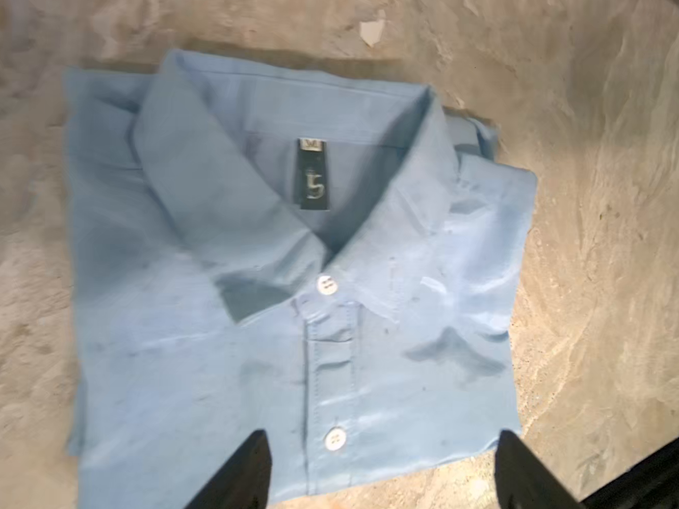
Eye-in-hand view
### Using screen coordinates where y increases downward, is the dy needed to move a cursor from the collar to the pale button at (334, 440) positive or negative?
positive

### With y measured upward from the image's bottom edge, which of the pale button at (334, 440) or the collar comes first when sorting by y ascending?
the pale button

